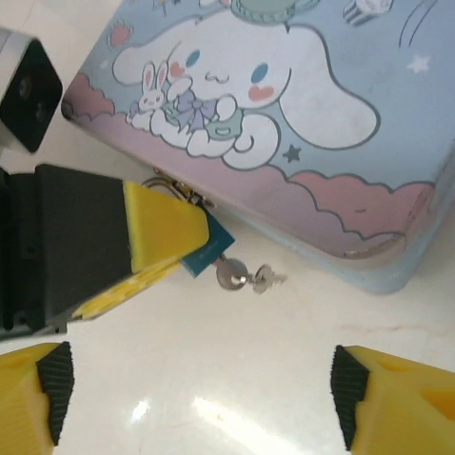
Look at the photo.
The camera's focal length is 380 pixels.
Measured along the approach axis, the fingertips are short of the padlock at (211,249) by 0.070m.
